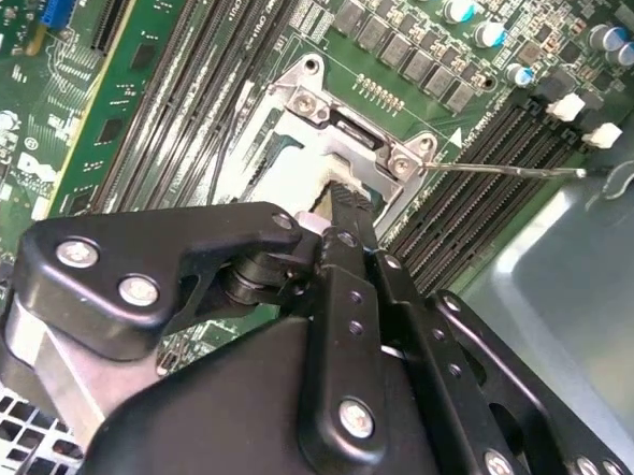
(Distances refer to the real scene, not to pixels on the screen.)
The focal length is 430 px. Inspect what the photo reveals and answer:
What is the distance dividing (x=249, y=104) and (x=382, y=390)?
0.129 m

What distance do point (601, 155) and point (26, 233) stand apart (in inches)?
7.91

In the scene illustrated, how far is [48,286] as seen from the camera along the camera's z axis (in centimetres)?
6.3

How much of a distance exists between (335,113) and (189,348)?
14.5 centimetres

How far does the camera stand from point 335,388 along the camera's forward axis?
0.214 ft

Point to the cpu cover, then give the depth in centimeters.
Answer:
(348, 141), 17.0 centimeters

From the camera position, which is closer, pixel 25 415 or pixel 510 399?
pixel 510 399

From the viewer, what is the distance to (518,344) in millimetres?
169

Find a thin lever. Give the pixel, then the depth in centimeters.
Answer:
(496,169), 17.8 centimeters

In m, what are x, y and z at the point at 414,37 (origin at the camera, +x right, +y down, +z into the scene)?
(0.036, -0.074, 0.157)

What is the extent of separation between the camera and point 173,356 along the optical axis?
0.218 meters

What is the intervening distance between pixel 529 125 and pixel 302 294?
0.123 m

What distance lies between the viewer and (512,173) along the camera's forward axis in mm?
178

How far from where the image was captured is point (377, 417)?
6.4cm

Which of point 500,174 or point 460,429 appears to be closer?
point 460,429

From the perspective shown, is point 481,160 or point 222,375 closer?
point 222,375

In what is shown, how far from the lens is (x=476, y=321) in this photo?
116mm

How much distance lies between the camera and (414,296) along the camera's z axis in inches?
4.54

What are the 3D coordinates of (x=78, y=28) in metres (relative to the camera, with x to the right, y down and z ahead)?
(-0.088, -0.077, 0.154)
